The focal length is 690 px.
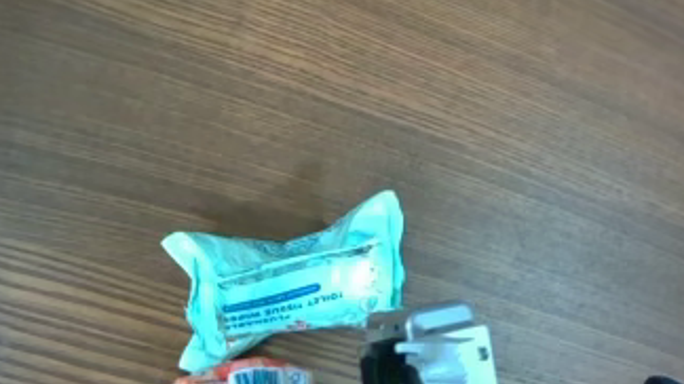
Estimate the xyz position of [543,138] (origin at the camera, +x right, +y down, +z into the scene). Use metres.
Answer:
(0.120, -0.033, 0.422)

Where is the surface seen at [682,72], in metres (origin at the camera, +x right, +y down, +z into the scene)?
(0.216, -0.076, 0.450)

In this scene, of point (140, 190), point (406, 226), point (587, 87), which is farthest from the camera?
point (587, 87)

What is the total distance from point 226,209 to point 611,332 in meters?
0.267

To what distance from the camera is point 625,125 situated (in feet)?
1.445

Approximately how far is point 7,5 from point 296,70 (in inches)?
5.78

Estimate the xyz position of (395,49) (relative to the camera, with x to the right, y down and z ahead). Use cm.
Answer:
(2.9, -7.9, 38.2)

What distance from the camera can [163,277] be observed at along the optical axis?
0.357 meters

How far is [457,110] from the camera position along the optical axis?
0.400 meters

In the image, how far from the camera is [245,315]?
0.330m

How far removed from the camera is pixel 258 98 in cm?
36.0

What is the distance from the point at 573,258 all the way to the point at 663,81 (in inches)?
4.98

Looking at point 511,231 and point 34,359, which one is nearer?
point 34,359

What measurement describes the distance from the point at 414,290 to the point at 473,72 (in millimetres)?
131

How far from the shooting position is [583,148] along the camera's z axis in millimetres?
433

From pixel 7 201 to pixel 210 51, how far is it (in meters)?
0.126

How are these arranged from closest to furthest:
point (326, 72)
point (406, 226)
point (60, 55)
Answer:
point (60, 55), point (326, 72), point (406, 226)

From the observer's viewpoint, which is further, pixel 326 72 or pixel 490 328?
pixel 490 328

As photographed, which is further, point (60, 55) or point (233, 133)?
point (233, 133)

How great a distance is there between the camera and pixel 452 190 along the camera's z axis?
40.6 centimetres

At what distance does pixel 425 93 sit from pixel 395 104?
1.9cm

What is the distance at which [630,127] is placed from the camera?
44.2 centimetres

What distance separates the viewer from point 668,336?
476 millimetres
